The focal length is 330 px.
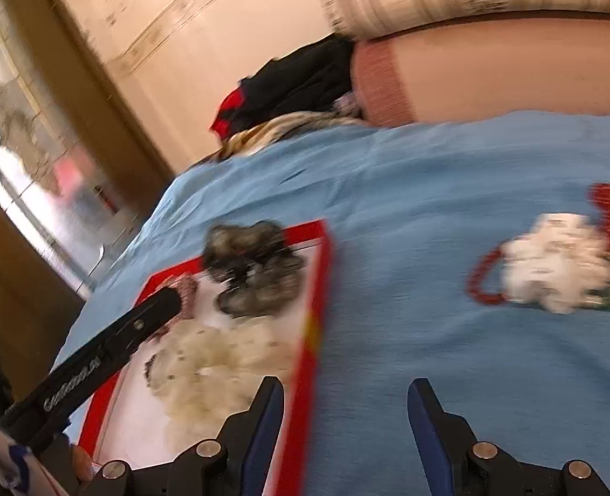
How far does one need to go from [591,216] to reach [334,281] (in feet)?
0.809

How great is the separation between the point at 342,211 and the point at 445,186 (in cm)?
12.5

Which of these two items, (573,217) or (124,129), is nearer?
(573,217)

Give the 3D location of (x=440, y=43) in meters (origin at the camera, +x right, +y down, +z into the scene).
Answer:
(0.212, -0.361, 0.455)

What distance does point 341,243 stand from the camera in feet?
1.129

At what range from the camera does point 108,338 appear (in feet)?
0.420

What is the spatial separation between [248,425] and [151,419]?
0.803 feet

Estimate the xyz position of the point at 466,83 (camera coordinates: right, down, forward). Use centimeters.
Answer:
(25.6, -28.9, 46.3)

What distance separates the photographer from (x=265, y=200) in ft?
1.589

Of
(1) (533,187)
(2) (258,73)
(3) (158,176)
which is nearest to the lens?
(1) (533,187)

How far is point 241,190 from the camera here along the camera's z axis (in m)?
0.597

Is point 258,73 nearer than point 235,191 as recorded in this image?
No

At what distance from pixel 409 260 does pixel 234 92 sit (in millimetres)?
831

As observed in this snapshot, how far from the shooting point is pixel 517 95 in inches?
16.73

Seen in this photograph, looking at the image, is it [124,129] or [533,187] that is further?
[124,129]

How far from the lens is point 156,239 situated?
63.3 cm

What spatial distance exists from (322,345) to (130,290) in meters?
0.424

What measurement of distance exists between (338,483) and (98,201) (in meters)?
1.149

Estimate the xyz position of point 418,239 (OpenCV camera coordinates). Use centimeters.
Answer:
(10.3, -1.0, 28.9)

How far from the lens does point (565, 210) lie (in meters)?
0.227

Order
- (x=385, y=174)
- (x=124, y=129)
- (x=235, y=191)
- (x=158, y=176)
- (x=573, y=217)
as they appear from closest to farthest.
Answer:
(x=573, y=217), (x=385, y=174), (x=235, y=191), (x=124, y=129), (x=158, y=176)

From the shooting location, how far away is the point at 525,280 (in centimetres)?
17.4

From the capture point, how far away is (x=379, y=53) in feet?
1.749
